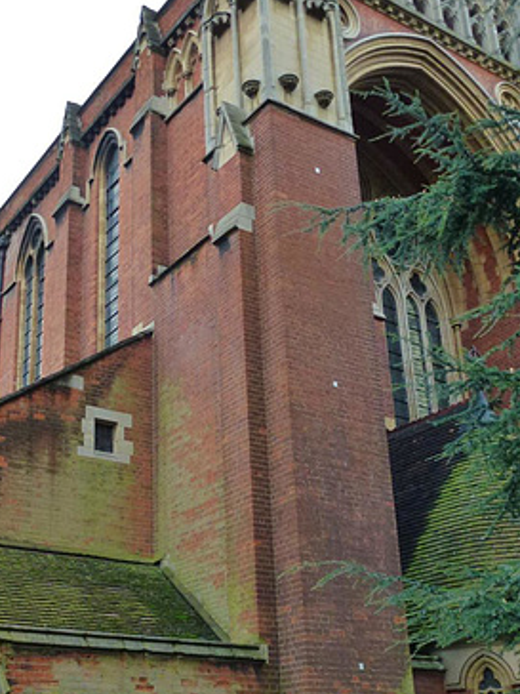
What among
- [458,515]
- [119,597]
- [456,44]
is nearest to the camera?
[119,597]

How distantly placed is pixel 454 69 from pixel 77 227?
891 cm

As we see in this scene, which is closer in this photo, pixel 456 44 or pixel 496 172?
pixel 496 172

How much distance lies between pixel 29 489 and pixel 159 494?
2.25 m

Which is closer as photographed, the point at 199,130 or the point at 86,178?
the point at 199,130

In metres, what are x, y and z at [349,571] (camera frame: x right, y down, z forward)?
(0.90, 2.26, 9.73)

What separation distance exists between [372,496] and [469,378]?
545cm

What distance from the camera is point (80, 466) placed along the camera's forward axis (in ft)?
47.5

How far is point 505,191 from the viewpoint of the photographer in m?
9.47

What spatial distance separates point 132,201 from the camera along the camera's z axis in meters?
18.9

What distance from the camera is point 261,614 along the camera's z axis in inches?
482

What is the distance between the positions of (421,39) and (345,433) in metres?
10.5

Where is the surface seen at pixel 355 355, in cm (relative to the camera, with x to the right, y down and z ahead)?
(138, 13, 1421)

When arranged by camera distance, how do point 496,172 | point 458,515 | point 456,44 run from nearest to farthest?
1. point 496,172
2. point 458,515
3. point 456,44

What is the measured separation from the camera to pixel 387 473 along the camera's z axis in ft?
45.4

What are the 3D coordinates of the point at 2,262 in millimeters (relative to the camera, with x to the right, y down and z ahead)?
(-7101, -2345, 26223)

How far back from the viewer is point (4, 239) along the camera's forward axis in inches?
1035

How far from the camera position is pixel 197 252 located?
15709mm

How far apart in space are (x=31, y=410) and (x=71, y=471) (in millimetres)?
1110

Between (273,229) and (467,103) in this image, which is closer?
(273,229)

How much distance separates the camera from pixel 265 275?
559 inches

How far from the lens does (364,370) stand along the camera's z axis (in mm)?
14192

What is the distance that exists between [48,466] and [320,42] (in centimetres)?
863
